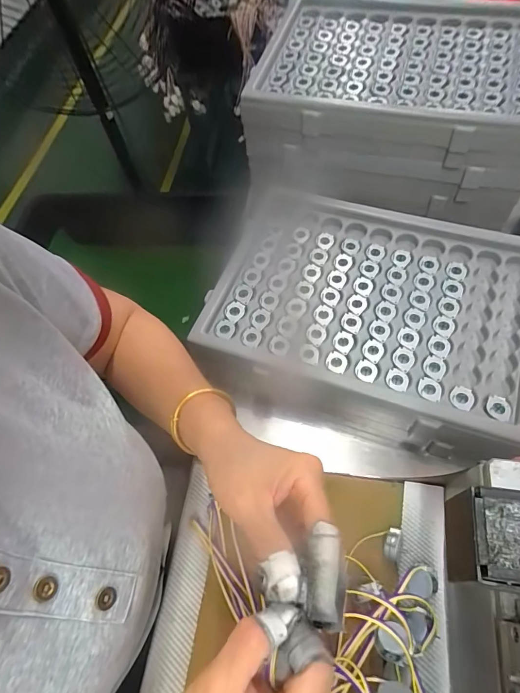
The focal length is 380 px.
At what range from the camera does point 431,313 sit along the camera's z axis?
45.9cm

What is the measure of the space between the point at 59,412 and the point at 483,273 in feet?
1.679

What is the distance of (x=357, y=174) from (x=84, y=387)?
1.659 ft

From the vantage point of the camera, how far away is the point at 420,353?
1.409ft

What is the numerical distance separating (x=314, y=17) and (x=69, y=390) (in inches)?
29.45

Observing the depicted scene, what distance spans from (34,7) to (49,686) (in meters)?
1.205

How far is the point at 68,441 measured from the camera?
21.9cm

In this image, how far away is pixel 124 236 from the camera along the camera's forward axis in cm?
106.8

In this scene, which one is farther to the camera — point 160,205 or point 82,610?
point 160,205

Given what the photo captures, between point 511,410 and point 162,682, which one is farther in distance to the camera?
point 511,410

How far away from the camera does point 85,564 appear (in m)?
0.205

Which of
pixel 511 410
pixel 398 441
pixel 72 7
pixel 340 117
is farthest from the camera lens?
pixel 72 7

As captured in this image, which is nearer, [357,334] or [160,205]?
[357,334]

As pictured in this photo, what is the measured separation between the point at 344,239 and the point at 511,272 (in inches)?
8.86

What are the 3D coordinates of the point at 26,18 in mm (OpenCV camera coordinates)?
(-493, -693, 926)

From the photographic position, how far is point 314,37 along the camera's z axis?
2.101ft

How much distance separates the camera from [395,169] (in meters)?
0.555

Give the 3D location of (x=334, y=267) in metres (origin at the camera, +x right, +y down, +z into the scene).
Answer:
(0.101, -0.102, 0.512)

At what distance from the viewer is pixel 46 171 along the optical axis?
4.080 ft

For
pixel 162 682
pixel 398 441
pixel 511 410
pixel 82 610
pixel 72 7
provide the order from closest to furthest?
pixel 82 610
pixel 162 682
pixel 511 410
pixel 398 441
pixel 72 7

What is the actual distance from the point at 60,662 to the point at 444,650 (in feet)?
1.001

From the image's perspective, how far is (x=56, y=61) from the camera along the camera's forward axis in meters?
0.969

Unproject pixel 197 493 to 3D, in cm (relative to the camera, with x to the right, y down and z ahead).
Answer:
(-6.6, 16.1, 39.7)
